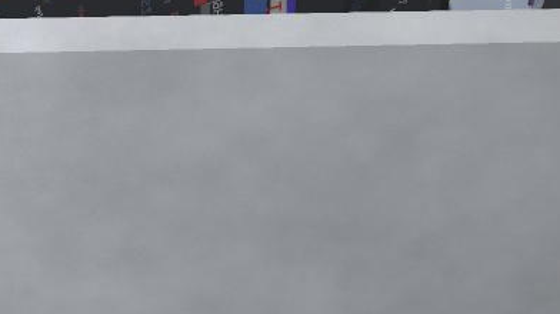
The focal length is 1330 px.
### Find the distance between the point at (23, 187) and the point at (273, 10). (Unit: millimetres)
468mm or so.

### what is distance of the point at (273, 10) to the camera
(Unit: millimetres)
It's 955mm away.

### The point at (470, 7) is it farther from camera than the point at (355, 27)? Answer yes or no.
Yes

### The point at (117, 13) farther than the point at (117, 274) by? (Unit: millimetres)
My estimate is 339mm.

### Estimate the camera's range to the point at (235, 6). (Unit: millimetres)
Maybe 935mm.

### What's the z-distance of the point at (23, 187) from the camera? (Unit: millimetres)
Its depth is about 512mm.

